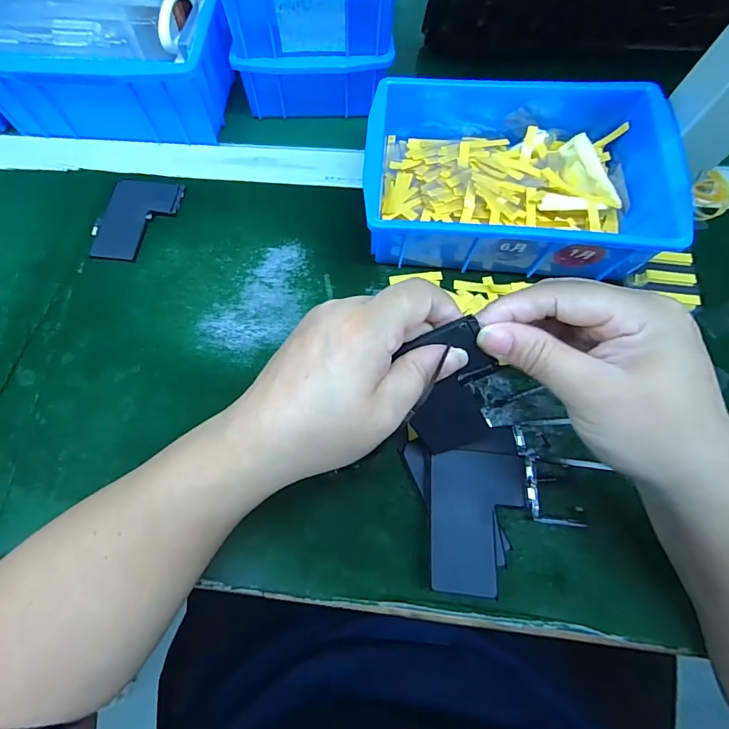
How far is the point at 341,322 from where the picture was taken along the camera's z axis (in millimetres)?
180

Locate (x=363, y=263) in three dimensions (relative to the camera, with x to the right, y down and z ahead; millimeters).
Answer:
(-2, -81, 328)

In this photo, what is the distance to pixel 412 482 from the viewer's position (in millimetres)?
282

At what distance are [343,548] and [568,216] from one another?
0.930 feet

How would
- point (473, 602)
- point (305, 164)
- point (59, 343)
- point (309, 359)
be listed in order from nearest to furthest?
point (309, 359), point (473, 602), point (59, 343), point (305, 164)

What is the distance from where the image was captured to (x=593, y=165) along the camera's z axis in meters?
0.314

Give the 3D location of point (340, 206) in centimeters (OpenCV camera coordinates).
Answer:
(-2.1, -13.1, 34.0)

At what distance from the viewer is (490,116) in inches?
13.16

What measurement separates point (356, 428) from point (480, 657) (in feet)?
0.793

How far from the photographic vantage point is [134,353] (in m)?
0.298

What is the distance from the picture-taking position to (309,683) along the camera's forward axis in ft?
1.022

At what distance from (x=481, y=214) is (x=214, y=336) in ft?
0.710

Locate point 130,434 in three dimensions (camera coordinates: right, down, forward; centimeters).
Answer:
(-15.9, 4.6, 28.3)

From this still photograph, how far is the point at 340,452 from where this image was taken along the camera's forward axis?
0.625 ft

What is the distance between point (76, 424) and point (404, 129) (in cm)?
33.9

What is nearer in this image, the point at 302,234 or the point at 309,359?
the point at 309,359

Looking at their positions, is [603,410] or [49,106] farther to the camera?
[49,106]

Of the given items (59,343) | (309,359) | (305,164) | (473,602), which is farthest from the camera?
(305,164)

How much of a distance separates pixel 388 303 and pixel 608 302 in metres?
0.091

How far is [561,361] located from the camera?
0.194 m

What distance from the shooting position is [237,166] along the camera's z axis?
34.8 centimetres

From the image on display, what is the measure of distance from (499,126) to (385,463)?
276mm

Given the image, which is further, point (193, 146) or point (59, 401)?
point (193, 146)
